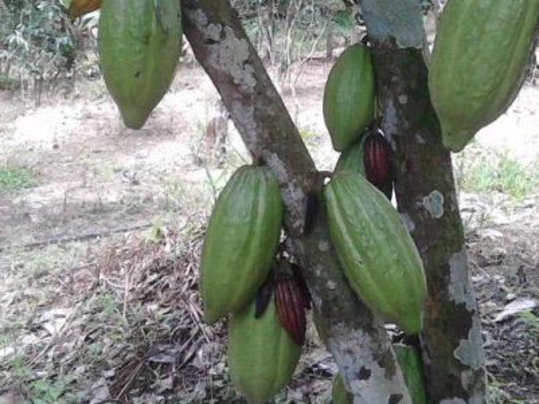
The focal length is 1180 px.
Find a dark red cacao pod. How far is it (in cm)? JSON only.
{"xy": [291, 306], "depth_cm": 132.4}
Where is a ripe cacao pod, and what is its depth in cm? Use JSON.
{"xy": [488, 34], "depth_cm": 118.2}
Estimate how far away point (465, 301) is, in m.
1.446
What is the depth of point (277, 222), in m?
1.294
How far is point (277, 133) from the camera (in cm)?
130.4
